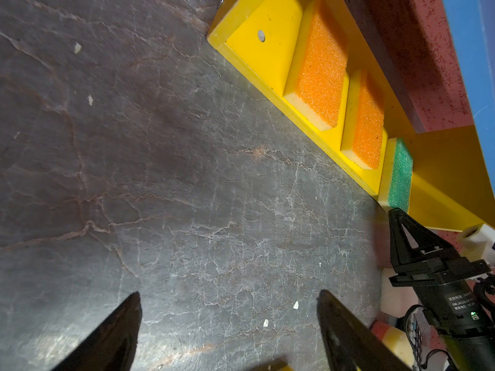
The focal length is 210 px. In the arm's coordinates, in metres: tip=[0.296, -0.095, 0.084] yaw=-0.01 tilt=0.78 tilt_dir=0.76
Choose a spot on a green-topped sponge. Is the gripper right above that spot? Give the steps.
Green-topped sponge: at (397, 168)
Going straight down, the gripper lands at: (168, 261)
Gap right in the picture ≈ 0.375 m
Gap up in the picture ≈ 0.088 m
Picture right, in the arm's axes = (cos(yaw), sin(yaw)) = (cos(-0.01), sin(-0.01)) = (1.000, -0.010)
Picture up, in the arm's axes = (-sin(yaw), cos(yaw)) = (0.010, 1.000)
Move = gap right * picture right + gap up * picture up = 0.375 * (1.000, -0.010) + 0.088 * (0.010, 1.000) = (0.376, 0.084) m
New position = tip + move = (0.296, -0.095) + (0.376, 0.084) = (0.672, -0.011) m
Distance to move = sqrt(0.376^2 + 0.084^2) = 0.385 m
Lined up (within 0.02 m)? 0.385 >= 0.02, so no
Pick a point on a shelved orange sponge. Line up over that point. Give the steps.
Shelved orange sponge: at (313, 93)
Going straight down, the gripper lands at: (168, 261)
Gap right in the picture ≈ 0.135 m
Gap up in the picture ≈ 0.142 m
Picture right, in the arm's axes = (cos(yaw), sin(yaw)) = (cos(-0.01), sin(-0.01)) = (1.000, -0.010)
Picture up, in the arm's axes = (-sin(yaw), cos(yaw)) = (0.010, 1.000)
Move = gap right * picture right + gap up * picture up = 0.135 * (1.000, -0.010) + 0.142 * (0.010, 1.000) = (0.136, 0.141) m
New position = tip + move = (0.296, -0.095) + (0.136, 0.141) = (0.432, 0.046) m
Distance to move = sqrt(0.136^2 + 0.141^2) = 0.196 m
Lined up to begin with (within 0.02 m)? 0.196 >= 0.02, so no
